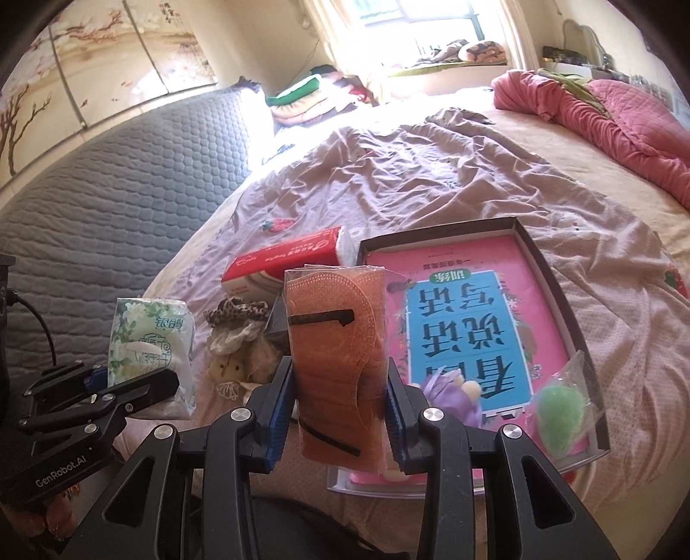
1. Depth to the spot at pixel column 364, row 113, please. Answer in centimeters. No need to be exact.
138 centimeters
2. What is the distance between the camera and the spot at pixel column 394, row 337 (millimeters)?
271 millimeters
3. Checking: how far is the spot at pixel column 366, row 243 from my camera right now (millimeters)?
355 millimeters
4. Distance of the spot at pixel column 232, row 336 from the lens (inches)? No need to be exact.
11 inches
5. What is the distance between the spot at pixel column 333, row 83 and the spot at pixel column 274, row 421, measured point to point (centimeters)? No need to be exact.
247 centimeters
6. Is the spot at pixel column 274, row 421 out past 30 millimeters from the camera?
yes
